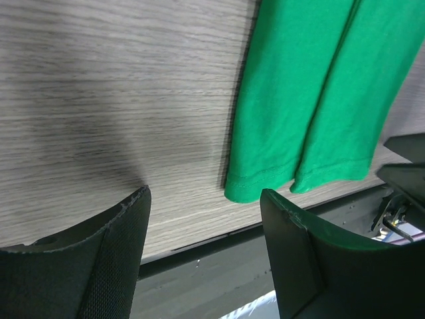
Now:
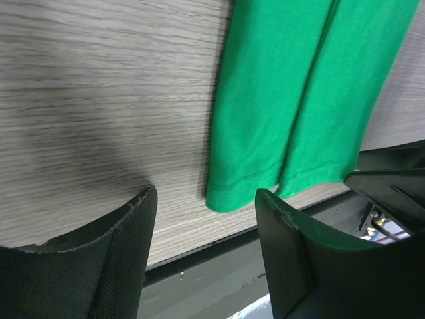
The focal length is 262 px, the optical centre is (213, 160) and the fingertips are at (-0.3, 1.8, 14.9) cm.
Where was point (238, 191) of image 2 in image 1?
[256, 183]
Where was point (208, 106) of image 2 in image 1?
[231, 100]
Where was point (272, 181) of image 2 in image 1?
[288, 175]
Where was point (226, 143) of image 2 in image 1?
[246, 137]
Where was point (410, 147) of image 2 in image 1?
out of view
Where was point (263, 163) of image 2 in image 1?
[280, 158]
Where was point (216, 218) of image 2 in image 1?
[233, 209]
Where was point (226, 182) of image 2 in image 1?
[245, 174]
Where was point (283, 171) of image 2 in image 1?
[300, 166]
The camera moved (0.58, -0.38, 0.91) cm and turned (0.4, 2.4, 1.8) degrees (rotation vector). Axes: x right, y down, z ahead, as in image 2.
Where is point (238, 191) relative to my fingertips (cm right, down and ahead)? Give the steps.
Match in image 1: (256, 183)
Lens distortion: small
With the camera's turn undone = (256, 183) rotated by (-0.4, -2.4, -1.8) degrees = (246, 184)
Parallax in x = 246 − 238 = 8 px, too small to triangulate
Estimated depth ≈ 17.6 cm
Right of the camera = (x − centre x) × depth / focal length = (238 − 213) × 17.6 / 262 = 1.7 cm
Down from the camera = (y − centre y) × depth / focal length = (191 − 160) × 17.6 / 262 = 2.1 cm
Offset = (right, down, depth) − fingertips = (1.7, 2.1, 17.6) − (-0.3, 1.8, 14.9) = (2.0, 0.3, 2.7) cm
Between the fingers? no
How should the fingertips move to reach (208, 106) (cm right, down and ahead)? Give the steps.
Match in image 1: (231, 100)
Lens distortion: small
With the camera's turn undone = (231, 100) rotated by (-0.4, -2.4, -1.8) degrees = (218, 102)
Parallax in x = 218 − 208 = 10 px
Pixels from centre = 218 − 213 = 5 px
Depth = (focal length × move right − pixels from centre × move ahead) / parallax = (262 × 0.58 − 5 × 0.91) / 10 = (151.96 − 4.55) / 10 = 147.41 / 10 = 14.7 cm
Right of the camera = (x − centre x) × depth / focal length = (208 − 213) × 14.7 / 262 = -0.3 cm
Down from the camera = (y − centre y) × depth / focal length = (106 − 160) × 14.7 / 262 = -3.0 cm
Offset = (right, down, depth) − fingertips = (-0.3, -3.0, 14.7) − (-0.3, 1.8, 14.9) = (0.0, -4.8, -0.2) cm
Between the fingers? no
